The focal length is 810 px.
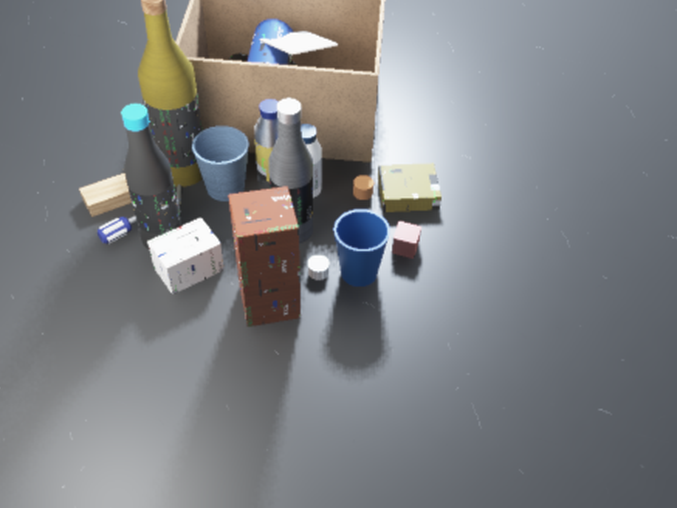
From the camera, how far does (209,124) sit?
127.6cm

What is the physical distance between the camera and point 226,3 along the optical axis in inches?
52.57

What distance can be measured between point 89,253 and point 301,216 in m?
0.308

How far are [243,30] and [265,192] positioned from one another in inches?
18.92

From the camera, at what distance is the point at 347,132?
126.3cm

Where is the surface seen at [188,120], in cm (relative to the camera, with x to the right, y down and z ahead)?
(-21.4, -19.1, 117.1)

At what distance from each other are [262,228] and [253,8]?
1.734ft

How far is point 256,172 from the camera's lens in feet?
4.209

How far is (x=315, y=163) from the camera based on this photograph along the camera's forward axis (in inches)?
47.20

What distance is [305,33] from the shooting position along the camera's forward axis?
132.0cm

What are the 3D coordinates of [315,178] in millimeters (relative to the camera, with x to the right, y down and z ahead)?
(-35, -113, 1223)

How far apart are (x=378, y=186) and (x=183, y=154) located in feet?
0.984

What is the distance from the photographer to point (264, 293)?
104.3 cm

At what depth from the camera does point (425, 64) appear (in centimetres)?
147.5

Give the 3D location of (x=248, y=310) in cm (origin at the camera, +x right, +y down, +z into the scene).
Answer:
(-11.8, 7.4, 106.3)

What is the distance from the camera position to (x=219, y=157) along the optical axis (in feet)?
4.098
